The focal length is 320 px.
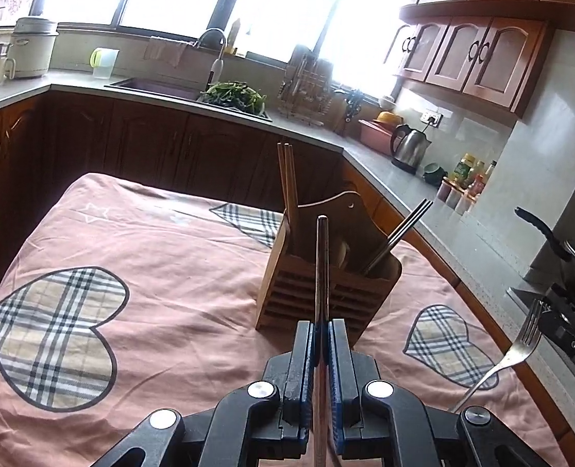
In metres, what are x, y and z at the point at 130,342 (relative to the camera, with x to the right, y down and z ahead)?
(-0.169, 0.112, 0.294)

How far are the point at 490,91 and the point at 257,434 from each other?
129.4cm

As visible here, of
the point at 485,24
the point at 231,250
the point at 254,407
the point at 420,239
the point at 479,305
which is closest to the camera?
the point at 254,407

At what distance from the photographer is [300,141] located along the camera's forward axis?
4.529 feet

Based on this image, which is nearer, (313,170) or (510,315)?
(510,315)

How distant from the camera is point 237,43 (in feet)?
5.232

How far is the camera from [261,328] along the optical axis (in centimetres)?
39.0

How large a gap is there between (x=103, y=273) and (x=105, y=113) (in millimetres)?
1108

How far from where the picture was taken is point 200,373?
0.298m

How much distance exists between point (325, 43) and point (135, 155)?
1.394 metres

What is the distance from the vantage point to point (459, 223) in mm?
1013

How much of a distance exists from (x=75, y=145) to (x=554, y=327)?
161.0 centimetres

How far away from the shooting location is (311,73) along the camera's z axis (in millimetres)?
1573

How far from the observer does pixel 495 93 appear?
0.909 m

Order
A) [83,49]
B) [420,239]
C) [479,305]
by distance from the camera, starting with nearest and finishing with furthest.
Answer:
[479,305] → [420,239] → [83,49]

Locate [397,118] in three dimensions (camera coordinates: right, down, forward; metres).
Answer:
(0.642, -0.695, 1.736)

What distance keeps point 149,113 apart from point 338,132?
1054 mm

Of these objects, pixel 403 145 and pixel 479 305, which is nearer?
pixel 479 305

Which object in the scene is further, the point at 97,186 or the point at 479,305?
the point at 479,305

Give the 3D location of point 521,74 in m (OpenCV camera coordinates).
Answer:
(0.800, -0.578, 0.791)

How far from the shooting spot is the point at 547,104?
2.402 ft

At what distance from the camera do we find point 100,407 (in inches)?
8.62

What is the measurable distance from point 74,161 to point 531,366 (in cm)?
174.3
